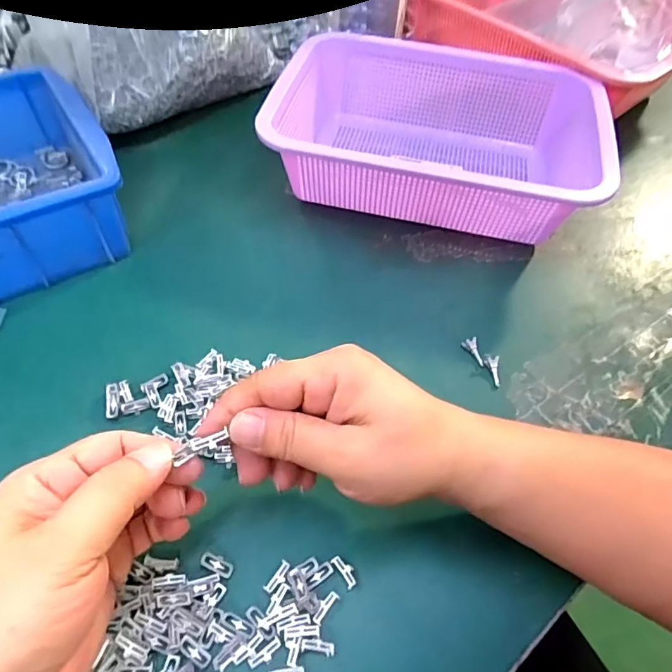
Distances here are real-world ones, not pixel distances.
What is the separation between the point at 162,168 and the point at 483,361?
31.7cm

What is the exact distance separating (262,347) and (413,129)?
293 mm

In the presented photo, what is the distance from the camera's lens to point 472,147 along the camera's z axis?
0.478 metres

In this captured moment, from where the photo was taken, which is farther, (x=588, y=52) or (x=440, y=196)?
(x=588, y=52)

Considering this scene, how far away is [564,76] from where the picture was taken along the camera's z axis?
1.398 feet

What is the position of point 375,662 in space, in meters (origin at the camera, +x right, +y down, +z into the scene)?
(0.019, 0.154, 0.233)

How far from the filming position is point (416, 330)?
35.1 cm

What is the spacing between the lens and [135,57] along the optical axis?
16.99 inches

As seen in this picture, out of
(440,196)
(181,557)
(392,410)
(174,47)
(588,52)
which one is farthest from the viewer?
(588,52)

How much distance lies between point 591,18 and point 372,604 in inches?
20.40

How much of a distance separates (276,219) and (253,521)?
0.243 meters

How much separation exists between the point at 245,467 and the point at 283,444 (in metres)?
0.032

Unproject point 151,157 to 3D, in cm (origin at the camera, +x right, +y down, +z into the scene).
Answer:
(-16.5, -16.0, 44.3)

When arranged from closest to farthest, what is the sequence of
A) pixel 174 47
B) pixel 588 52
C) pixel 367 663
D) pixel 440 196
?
pixel 367 663 < pixel 440 196 < pixel 174 47 < pixel 588 52

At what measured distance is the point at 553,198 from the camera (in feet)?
1.132

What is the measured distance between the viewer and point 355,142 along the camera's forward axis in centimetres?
48.1

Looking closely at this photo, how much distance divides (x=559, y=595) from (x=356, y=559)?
0.103 meters

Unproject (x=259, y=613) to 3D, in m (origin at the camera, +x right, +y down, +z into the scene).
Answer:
(-0.037, 0.134, 0.240)

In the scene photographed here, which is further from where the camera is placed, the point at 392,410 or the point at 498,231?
the point at 498,231

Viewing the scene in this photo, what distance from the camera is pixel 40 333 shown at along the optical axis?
327 millimetres

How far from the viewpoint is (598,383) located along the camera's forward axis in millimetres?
330

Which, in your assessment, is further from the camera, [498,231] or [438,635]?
[498,231]

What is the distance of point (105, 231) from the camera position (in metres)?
0.352
